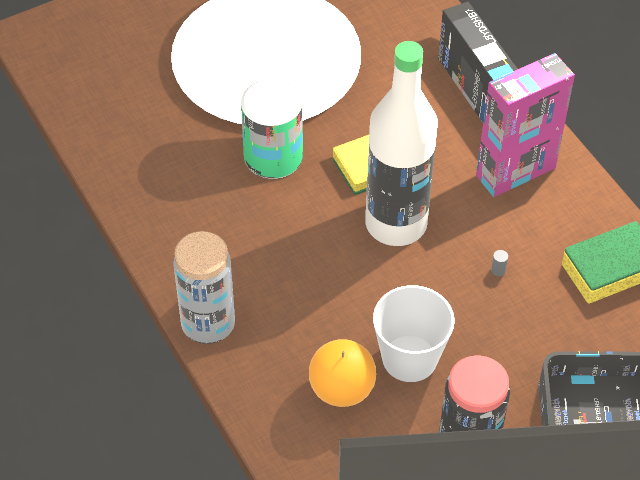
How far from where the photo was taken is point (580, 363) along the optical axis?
5.646 ft

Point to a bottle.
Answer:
[401, 155]

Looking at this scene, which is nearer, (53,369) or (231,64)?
(231,64)

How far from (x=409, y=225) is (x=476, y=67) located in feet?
0.786

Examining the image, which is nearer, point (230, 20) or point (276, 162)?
point (276, 162)

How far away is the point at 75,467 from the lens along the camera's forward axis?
2445 mm

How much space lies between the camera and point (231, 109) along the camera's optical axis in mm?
1961

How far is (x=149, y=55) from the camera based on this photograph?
2032 millimetres

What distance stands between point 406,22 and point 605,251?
45.9 cm

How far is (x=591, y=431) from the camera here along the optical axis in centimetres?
114.0

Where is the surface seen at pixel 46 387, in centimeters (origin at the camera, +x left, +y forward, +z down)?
(45.1, 253.1, 24.3)

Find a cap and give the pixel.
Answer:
(499, 263)

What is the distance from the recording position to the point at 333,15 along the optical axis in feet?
6.750

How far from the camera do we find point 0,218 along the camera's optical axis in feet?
8.973

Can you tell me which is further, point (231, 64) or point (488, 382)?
point (231, 64)

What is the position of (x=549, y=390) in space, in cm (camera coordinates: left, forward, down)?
(-25.1, 168.0, 16.5)

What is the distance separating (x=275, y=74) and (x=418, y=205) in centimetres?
32.5

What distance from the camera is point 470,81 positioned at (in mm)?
1955

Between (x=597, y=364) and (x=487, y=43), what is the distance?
1.463ft
